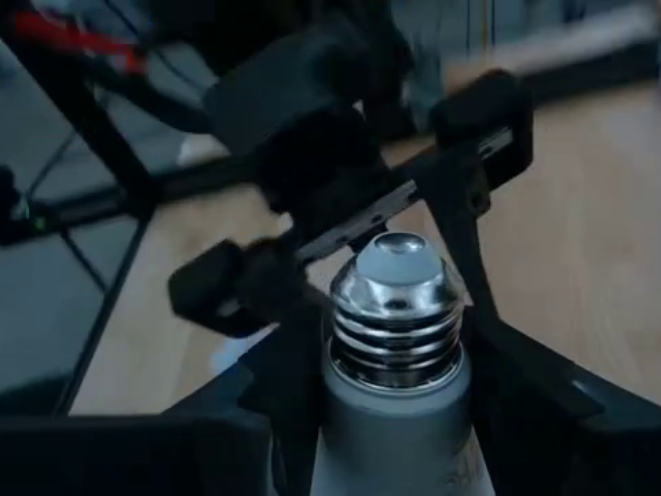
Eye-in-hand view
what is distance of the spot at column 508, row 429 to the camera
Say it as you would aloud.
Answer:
eight centimetres
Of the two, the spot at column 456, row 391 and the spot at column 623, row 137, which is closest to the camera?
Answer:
the spot at column 456, row 391
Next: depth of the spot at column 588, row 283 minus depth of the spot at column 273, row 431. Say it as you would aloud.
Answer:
thirty-one centimetres
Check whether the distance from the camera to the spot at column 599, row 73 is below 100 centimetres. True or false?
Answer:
true
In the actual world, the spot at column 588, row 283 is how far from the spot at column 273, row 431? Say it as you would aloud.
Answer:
thirty-eight centimetres
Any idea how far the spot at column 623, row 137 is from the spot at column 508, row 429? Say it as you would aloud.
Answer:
fifty-one centimetres
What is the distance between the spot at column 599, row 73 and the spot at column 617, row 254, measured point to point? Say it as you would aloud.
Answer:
twenty-eight centimetres
